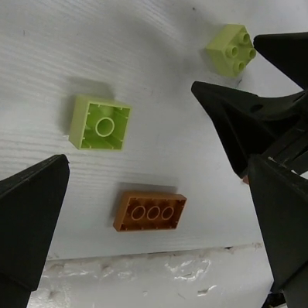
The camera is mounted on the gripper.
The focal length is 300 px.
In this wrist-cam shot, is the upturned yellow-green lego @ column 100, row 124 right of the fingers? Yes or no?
no
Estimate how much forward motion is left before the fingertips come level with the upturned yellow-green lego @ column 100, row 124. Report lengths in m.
Roughly 0.046 m.
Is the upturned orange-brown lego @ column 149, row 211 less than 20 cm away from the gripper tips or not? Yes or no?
yes
